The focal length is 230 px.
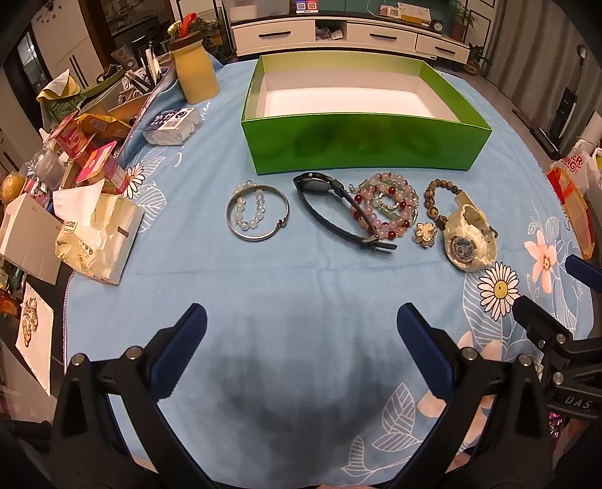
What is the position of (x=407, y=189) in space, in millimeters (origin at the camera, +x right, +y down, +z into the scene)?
(105, -48, 207)

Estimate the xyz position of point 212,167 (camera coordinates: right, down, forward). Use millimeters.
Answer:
(-107, -86, 257)

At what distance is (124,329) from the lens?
171mm

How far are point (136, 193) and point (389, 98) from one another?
1.368ft

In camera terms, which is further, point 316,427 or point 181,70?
point 181,70

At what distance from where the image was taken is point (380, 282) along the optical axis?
185 mm

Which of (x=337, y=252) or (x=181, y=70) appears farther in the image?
(x=181, y=70)

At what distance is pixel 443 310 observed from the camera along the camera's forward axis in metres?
0.17

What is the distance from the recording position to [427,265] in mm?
188

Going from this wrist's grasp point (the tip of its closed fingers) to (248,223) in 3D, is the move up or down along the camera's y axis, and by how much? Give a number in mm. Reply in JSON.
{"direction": "up", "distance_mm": 49}

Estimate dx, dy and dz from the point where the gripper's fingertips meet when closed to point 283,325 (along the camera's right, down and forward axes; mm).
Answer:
(-13, 34, 43)

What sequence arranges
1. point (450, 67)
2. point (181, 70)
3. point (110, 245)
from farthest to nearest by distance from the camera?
point (450, 67) → point (181, 70) → point (110, 245)

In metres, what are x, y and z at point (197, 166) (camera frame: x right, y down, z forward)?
(-0.130, -0.090, 0.260)

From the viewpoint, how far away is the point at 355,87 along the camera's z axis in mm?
329

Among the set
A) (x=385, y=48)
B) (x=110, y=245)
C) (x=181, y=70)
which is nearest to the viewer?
(x=110, y=245)

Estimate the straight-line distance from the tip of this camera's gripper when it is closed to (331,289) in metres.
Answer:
0.06

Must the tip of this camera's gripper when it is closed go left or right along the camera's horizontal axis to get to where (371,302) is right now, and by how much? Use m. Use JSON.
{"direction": "right", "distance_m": 0.058}

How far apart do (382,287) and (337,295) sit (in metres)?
0.04

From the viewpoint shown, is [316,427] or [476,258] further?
[476,258]

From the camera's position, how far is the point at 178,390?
147 mm

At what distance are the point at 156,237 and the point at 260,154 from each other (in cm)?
14.4

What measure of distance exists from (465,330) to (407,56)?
2.19 meters

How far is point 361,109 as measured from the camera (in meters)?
0.30

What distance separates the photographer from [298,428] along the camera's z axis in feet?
0.44

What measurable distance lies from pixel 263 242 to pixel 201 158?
0.504 feet

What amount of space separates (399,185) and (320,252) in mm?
105

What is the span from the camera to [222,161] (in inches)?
10.24
